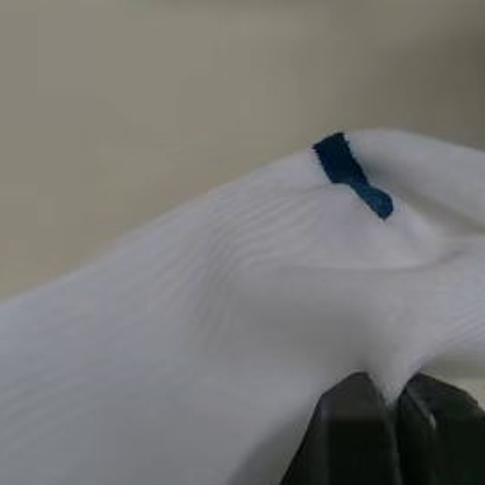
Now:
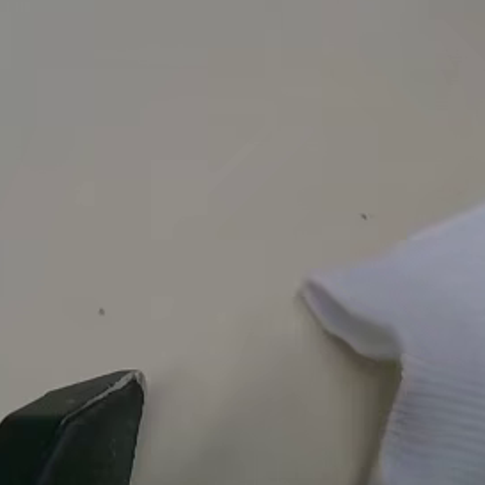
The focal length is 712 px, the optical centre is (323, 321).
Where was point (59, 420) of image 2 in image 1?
on the gripper
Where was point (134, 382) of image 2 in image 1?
on the gripper
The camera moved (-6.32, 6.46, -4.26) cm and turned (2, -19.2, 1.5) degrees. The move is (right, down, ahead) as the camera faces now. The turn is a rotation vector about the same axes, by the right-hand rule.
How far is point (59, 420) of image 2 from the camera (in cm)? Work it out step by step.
In image 1: it moves with the camera, so can't triangulate
Depth ~ 7.4 cm
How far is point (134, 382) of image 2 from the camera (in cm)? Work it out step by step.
In image 1: it moves with the camera, so can't triangulate
Depth ~ 10.1 cm
